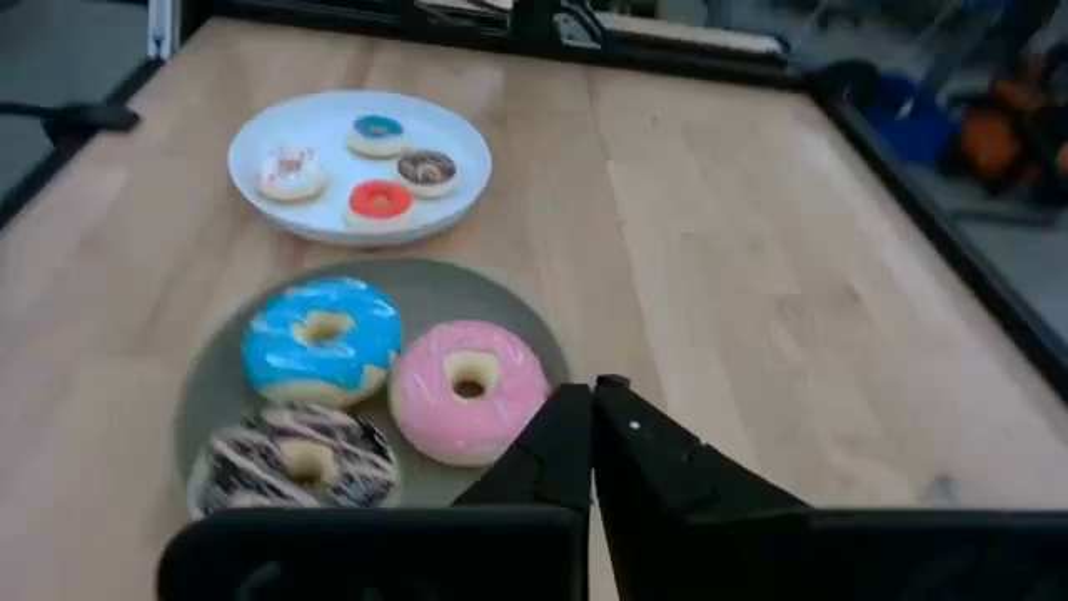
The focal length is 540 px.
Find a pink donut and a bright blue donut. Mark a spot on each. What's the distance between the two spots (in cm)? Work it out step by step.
Pink donut: pixel (469, 386), depth ≈ 28.3 cm
Bright blue donut: pixel (327, 373), depth ≈ 26.0 cm
Offset in the image plane ≈ 6.6 cm
Depth offset = 28.3 − 26.0 = 2.3 cm
Distance = √(offset in the image plane² + depth offset²) = √(6.6² + 2.3²) = 7.0 cm
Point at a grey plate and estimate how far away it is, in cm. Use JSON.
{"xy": [439, 291], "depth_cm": 34.1}
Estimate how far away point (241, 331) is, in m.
0.285
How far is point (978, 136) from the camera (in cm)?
211.3
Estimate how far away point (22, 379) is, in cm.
27.4
